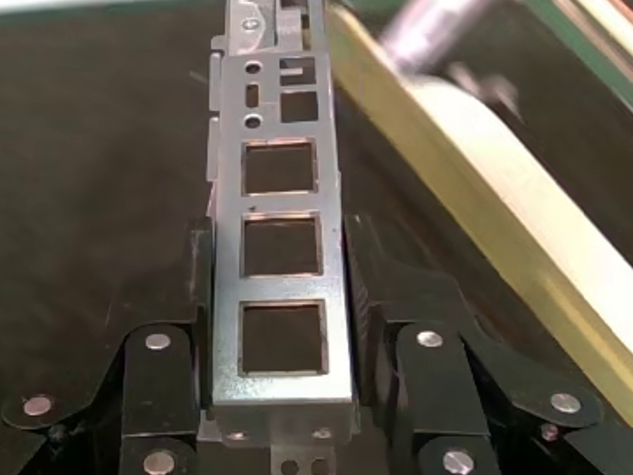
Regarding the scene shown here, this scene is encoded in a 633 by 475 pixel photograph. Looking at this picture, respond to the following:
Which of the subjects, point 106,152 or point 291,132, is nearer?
point 291,132

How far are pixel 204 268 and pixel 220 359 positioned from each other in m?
0.017

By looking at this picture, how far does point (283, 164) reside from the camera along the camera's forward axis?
0.171 m

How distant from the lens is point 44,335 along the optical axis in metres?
0.274

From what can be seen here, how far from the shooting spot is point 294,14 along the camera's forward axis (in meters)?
0.200

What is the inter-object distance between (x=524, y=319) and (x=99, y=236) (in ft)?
0.734

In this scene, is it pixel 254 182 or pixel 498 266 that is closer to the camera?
pixel 254 182

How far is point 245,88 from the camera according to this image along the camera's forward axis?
183 mm

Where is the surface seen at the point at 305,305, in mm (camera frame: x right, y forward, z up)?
(-3, 149, -13)

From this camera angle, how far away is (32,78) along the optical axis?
333 mm

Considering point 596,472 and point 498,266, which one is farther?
point 498,266

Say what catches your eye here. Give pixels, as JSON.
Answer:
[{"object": "bar", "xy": [278, 273]}]

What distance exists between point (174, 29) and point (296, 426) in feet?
0.995

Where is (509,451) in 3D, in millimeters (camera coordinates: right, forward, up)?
(28, 115, -31)

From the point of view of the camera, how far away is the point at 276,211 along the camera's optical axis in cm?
16.1

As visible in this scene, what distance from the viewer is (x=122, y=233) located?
0.315 metres

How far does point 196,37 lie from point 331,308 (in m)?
0.290

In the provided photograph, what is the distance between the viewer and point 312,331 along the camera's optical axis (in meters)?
0.145
